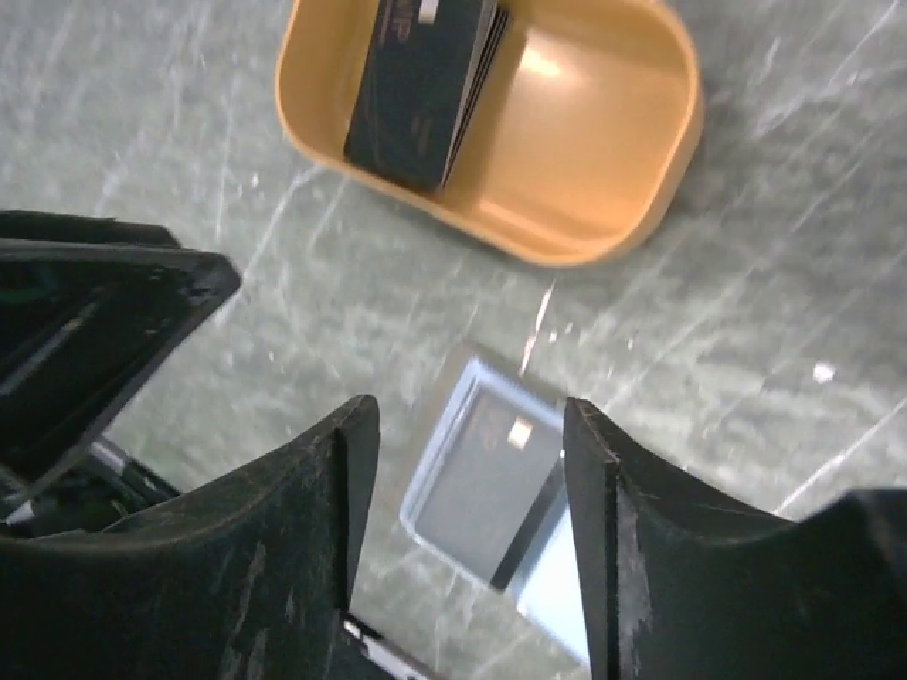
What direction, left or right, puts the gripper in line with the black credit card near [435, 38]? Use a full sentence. To line up with the black credit card near [435, 38], the gripper must shift left.
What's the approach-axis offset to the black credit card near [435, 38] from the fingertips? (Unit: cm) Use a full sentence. The along-axis distance from the fingertips to the black credit card near [435, 38] works out to 19.4 cm.
